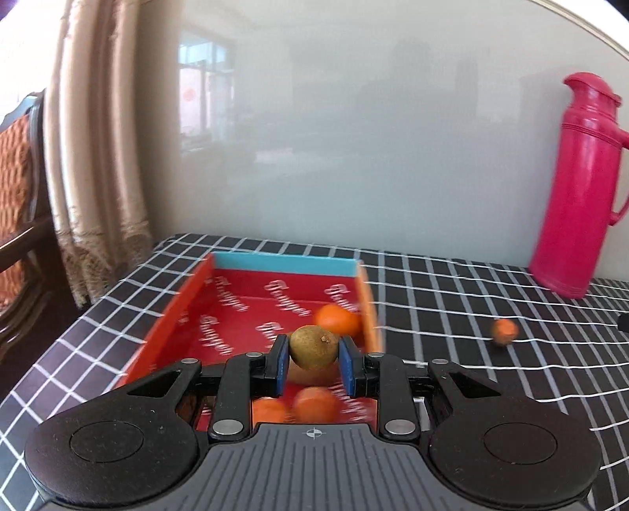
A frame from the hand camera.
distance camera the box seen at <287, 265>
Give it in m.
0.325 m
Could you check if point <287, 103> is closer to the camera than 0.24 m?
No
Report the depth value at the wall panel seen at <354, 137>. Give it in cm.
44.1 cm
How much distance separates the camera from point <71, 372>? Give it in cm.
20.6 cm
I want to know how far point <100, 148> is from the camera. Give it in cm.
41.6 cm
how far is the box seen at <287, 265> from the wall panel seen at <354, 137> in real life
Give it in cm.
25.8 cm
